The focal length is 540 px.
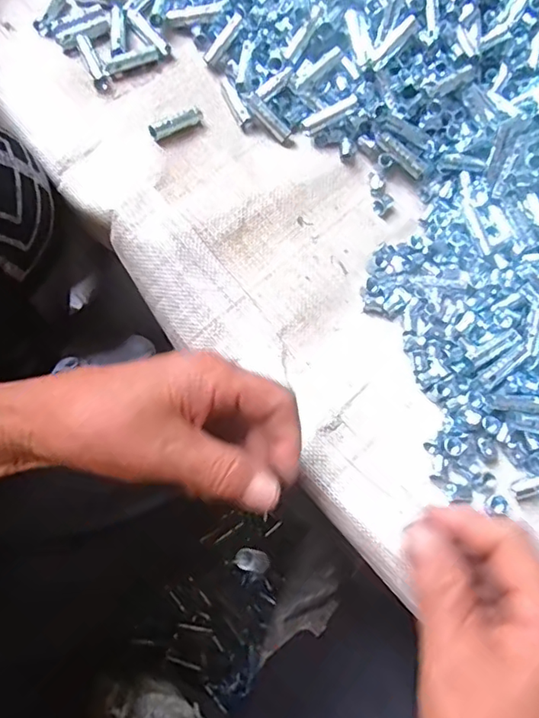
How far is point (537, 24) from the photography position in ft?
1.323

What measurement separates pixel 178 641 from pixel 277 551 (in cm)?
14.5

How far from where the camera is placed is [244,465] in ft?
0.828

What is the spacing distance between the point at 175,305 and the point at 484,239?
210 mm

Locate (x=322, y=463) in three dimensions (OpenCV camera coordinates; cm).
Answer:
(3.1, 6.1, 31.7)

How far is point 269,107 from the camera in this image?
0.391m

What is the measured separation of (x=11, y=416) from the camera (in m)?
0.243

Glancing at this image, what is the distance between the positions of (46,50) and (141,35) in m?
0.068

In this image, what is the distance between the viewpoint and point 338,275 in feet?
1.198

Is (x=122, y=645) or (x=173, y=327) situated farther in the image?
(x=122, y=645)

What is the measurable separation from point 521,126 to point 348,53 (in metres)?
0.133

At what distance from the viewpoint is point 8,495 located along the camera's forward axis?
0.384 m

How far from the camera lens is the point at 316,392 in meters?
0.337

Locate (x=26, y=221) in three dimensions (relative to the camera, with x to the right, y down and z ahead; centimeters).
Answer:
(-15.0, -8.5, 33.4)

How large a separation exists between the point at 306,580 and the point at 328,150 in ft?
1.409

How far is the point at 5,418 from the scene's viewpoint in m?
0.243

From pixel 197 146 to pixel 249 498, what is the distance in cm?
25.2

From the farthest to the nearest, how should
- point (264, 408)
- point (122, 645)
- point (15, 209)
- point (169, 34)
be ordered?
1. point (122, 645)
2. point (169, 34)
3. point (15, 209)
4. point (264, 408)

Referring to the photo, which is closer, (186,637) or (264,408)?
(264,408)

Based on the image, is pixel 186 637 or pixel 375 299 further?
pixel 186 637

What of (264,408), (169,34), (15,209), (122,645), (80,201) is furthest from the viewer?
(122,645)

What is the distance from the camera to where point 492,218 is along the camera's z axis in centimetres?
37.3

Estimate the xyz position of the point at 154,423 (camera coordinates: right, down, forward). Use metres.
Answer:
(-0.051, 0.029, 0.244)
